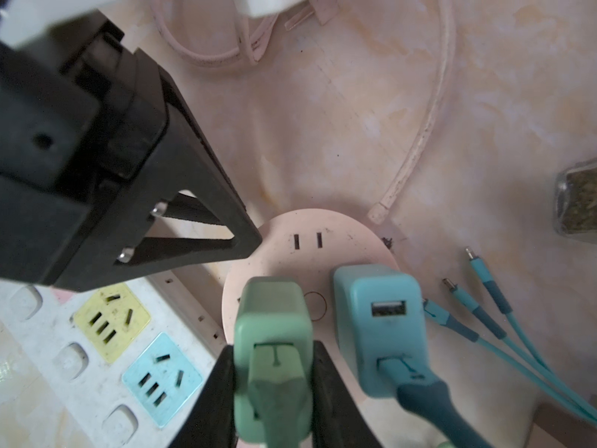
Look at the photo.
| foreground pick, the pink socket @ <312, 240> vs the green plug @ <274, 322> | the green plug |
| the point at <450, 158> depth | 17.9 centimeters |
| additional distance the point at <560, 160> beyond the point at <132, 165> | 12.0 centimeters |
